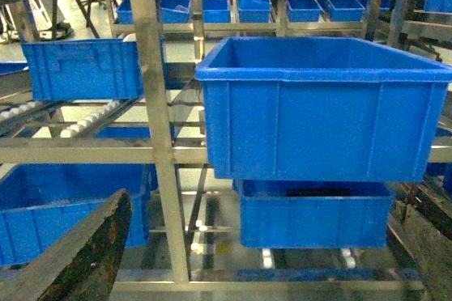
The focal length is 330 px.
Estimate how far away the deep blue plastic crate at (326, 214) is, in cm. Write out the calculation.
Physical span: about 41.0 cm
Edges: (240, 214), (388, 214)
Span in pixels = 388 - 240 = 148 px
Depth = focal length * physical span / span in pixels = 330 * 41.0 / 148 = 91.4 cm
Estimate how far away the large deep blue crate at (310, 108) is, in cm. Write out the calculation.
Physical span: about 32.9 cm
Edges: (205, 107), (441, 110)
Span in pixels = sqrt((441 - 205)^2 + (110 - 107)^2) = 236 px
Depth = focal length * physical span / span in pixels = 330 * 32.9 / 236 = 46.0 cm
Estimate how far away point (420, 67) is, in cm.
51.2
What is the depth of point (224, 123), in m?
0.466
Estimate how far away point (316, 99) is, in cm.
44.6
